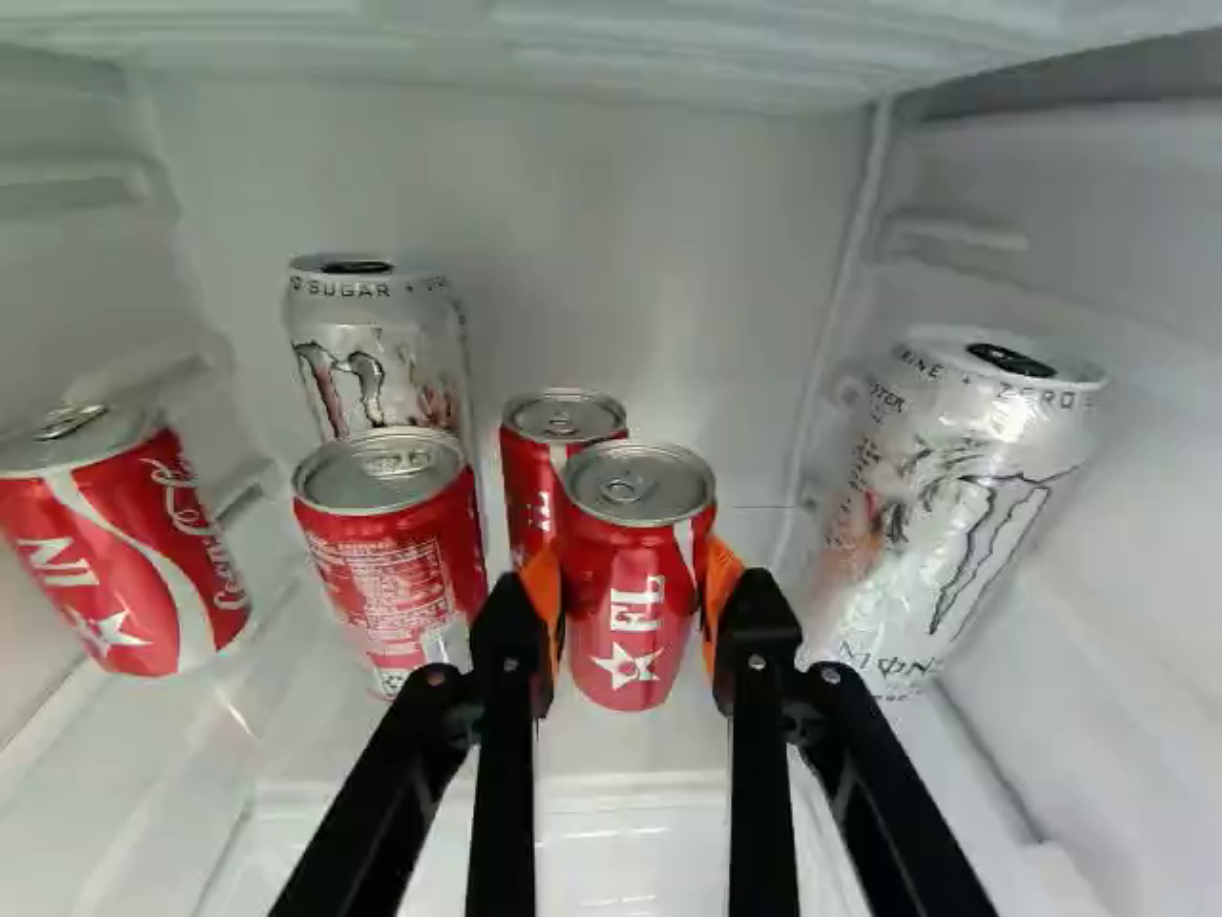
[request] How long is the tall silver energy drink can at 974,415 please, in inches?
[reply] 5.5in.
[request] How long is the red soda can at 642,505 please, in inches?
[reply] 3.8in.
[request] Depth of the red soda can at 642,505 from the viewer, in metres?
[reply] 0.134m.
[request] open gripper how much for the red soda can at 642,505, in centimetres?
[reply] 4.3cm.
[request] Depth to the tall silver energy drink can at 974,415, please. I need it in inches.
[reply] 4.9in.
